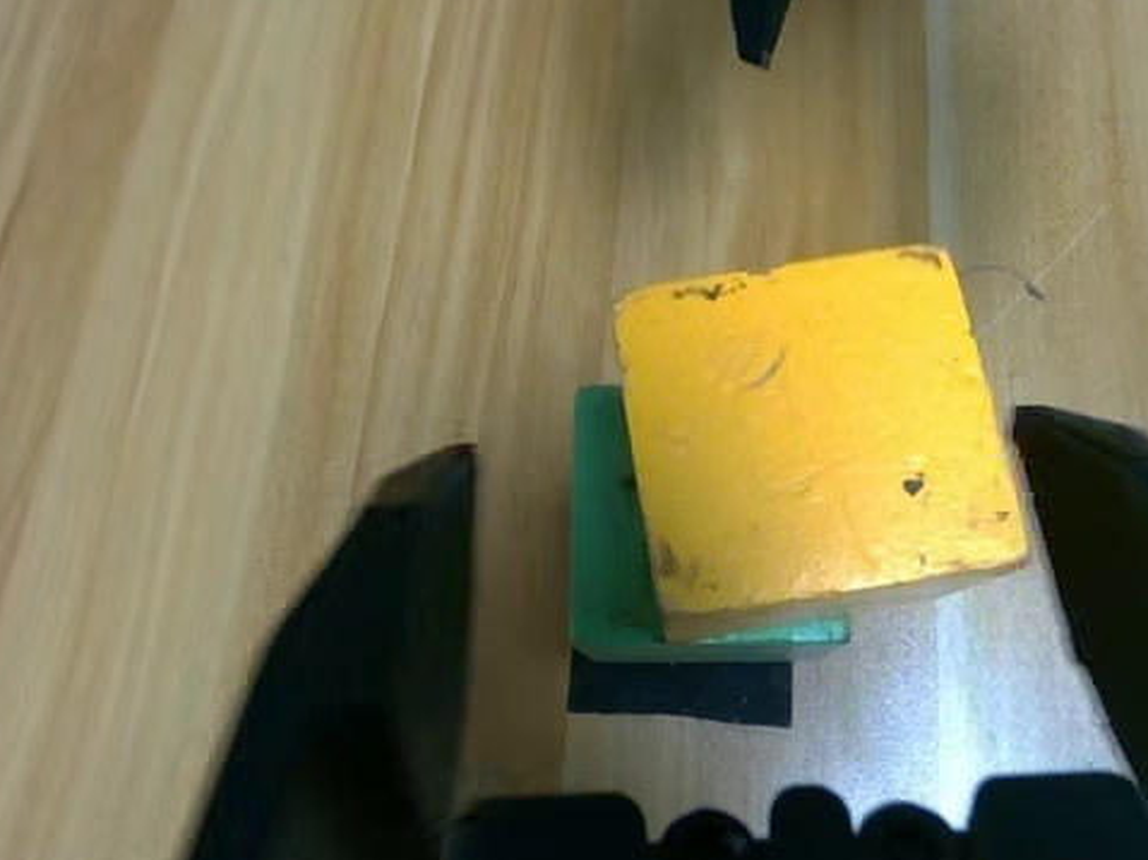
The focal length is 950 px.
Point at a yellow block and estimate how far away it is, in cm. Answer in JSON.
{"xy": [820, 462], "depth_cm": 11.5}
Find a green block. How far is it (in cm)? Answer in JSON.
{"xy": [618, 630], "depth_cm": 14.5}
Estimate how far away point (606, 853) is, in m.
0.06
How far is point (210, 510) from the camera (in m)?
0.22
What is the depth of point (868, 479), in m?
0.11
